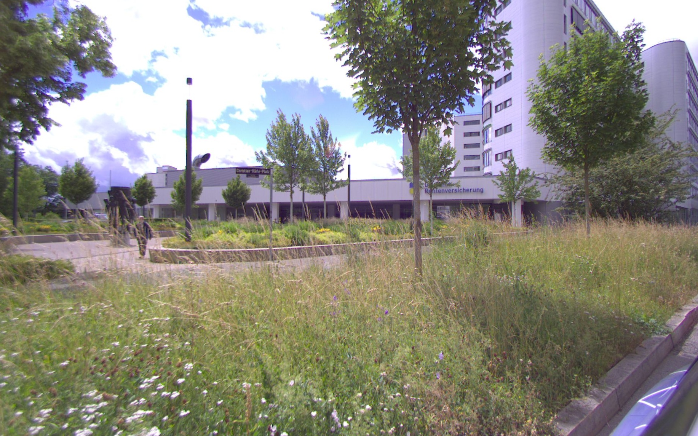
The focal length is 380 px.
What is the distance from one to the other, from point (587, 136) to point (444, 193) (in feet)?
104

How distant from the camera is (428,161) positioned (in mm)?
21411

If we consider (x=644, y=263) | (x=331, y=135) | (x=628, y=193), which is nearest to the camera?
(x=644, y=263)

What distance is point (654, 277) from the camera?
6705mm

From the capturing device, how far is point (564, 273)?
6056 mm

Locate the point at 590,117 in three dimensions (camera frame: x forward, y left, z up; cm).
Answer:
(1056, -675, 272)

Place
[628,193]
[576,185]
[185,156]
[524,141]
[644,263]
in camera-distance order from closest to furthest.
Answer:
[644,263]
[185,156]
[628,193]
[576,185]
[524,141]

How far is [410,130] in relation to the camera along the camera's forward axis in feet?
18.7

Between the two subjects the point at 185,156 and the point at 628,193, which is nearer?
the point at 185,156

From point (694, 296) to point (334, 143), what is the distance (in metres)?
18.7

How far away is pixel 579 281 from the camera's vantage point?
6.37 m

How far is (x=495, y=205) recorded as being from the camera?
140ft

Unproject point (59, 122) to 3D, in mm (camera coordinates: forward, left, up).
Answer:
(11591, 8934, 2828)

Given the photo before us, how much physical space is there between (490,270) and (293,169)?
609 inches

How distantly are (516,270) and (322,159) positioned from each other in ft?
54.7

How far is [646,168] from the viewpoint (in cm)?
1676

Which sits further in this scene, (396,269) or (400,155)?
(400,155)

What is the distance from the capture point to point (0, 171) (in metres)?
57.3

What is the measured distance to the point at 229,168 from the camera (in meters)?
61.4

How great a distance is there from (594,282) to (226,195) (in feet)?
130

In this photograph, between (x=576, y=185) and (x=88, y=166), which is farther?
(x=88, y=166)

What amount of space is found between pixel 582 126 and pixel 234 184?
35.6 m

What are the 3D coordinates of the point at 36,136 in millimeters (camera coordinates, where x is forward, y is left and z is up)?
(11161, 9288, 2326)
